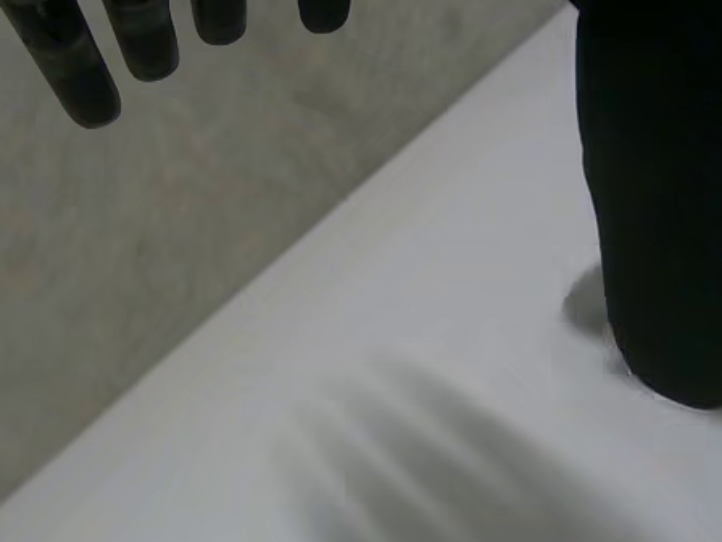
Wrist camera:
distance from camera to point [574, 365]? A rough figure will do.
roughly 12 inches
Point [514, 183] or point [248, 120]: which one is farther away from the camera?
point [248, 120]
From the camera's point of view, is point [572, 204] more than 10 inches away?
yes
